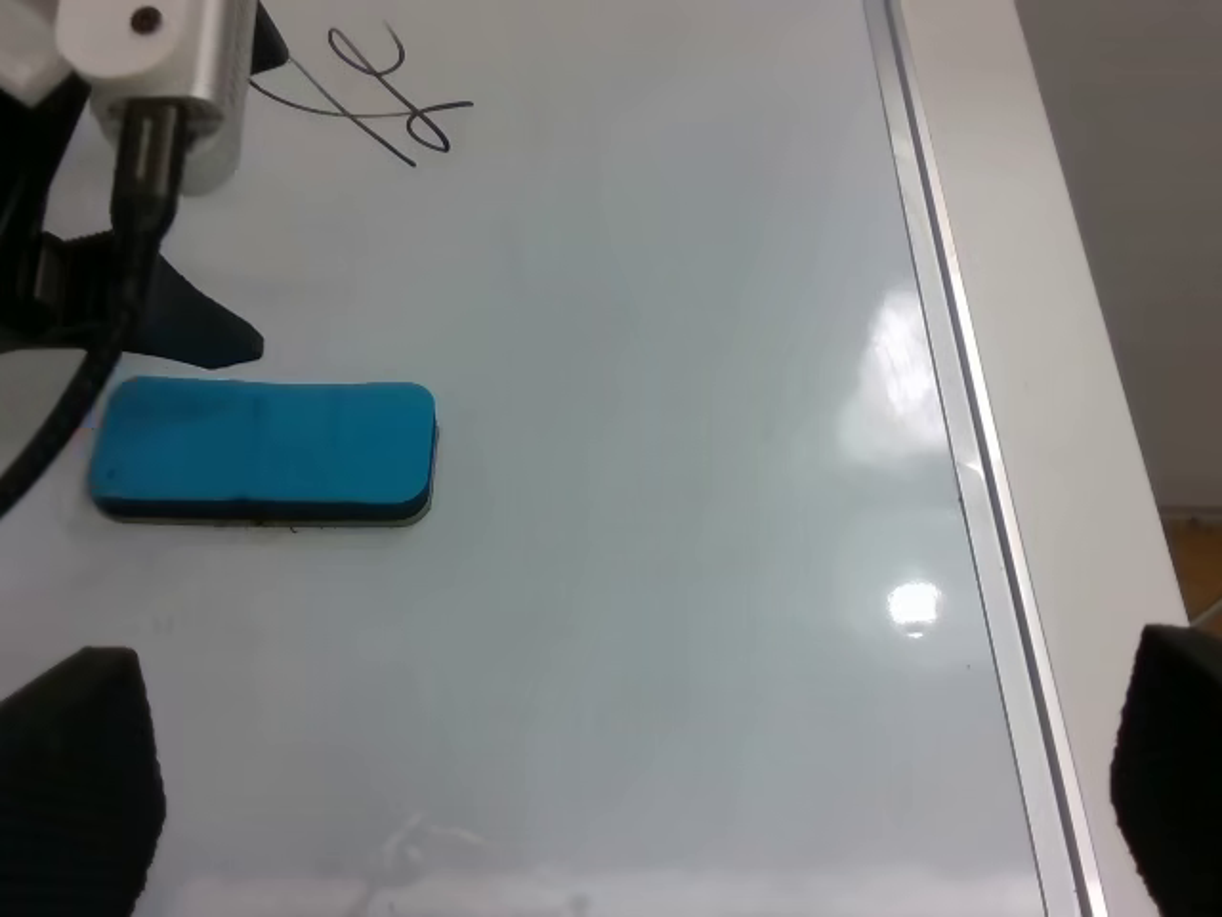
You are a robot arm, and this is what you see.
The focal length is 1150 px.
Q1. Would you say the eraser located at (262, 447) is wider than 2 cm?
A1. yep

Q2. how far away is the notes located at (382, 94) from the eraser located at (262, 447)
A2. 20.9 cm

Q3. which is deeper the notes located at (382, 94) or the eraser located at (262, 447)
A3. the notes

